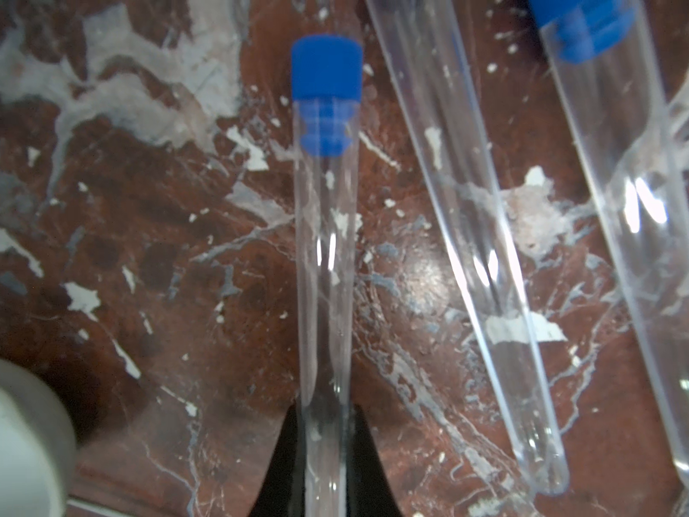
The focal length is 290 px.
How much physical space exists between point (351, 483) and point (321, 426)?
0.023m

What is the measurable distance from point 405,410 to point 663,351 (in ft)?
0.270

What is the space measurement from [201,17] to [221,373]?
9.1 centimetres

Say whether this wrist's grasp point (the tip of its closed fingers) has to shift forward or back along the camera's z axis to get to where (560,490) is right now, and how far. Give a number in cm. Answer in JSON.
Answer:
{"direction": "forward", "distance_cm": 1.7}

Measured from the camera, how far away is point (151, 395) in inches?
3.63

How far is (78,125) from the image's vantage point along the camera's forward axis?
0.230 ft

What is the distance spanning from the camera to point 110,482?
0.101m

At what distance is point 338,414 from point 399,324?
3.1 cm

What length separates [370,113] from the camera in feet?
0.242

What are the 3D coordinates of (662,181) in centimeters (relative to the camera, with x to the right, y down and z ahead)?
(8.5, -1.9, 8.3)

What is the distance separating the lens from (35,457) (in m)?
0.072

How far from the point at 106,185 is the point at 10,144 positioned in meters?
0.025

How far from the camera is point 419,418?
3.93 inches

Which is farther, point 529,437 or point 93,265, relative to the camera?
point 529,437

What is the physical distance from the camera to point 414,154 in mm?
77

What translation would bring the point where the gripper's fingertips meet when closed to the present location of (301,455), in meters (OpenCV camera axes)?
(-0.004, -0.005, -0.022)

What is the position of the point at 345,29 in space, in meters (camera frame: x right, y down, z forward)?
(0.000, -0.051, 0.069)

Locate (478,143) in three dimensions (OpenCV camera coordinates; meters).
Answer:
(0.034, -0.028, 0.077)

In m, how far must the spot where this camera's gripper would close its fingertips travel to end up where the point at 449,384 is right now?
0.042

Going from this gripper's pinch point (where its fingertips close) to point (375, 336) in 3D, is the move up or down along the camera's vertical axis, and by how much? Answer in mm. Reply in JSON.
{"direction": "up", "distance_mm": 28}

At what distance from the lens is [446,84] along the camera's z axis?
7.3cm

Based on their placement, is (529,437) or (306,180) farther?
(529,437)

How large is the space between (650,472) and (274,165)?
16.3 centimetres

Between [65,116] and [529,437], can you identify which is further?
[529,437]

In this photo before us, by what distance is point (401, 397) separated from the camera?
0.319 feet
